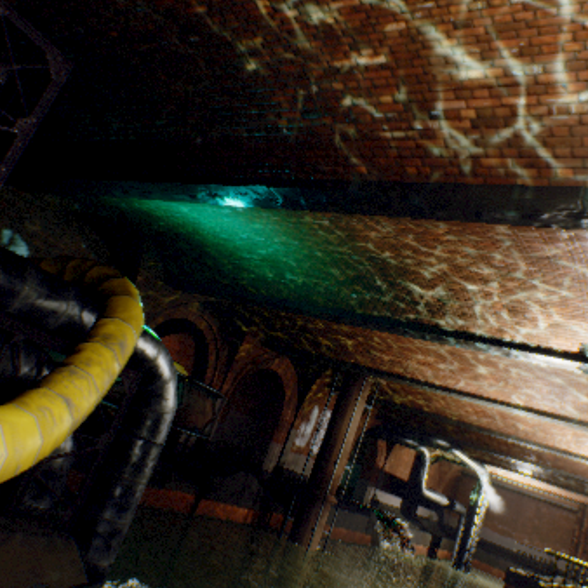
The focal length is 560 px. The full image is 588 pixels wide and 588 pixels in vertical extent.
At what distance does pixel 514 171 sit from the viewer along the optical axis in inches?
210

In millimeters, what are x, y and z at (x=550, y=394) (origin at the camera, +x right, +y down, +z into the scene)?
(6046, 2337, 12962)

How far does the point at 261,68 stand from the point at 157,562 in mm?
14153

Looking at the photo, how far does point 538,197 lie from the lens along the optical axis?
5280 millimetres

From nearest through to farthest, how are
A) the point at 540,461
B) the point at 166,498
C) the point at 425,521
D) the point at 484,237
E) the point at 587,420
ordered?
the point at 484,237 → the point at 587,420 → the point at 166,498 → the point at 540,461 → the point at 425,521

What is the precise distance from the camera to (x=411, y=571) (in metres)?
30.6

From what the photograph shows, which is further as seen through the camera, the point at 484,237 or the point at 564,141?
the point at 484,237

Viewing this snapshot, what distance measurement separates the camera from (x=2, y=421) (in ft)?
9.63

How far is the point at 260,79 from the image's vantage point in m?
5.91

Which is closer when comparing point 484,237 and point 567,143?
point 567,143

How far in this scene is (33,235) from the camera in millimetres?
13528

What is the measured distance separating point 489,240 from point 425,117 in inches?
100

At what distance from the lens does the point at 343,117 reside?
5.83m

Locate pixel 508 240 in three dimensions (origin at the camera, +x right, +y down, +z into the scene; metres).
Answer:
(2.77, -0.69, 7.05)

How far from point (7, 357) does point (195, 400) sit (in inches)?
334

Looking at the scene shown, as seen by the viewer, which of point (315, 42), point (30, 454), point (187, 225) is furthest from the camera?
point (187, 225)

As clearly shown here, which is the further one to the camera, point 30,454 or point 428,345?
point 428,345

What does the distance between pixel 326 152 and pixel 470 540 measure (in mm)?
31053

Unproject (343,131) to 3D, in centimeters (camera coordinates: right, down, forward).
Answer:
(55, -178, 600)

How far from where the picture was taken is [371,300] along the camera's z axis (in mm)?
11050

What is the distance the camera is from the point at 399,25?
4566mm

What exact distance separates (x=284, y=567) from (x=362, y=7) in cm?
1709

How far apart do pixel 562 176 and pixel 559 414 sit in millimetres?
10202
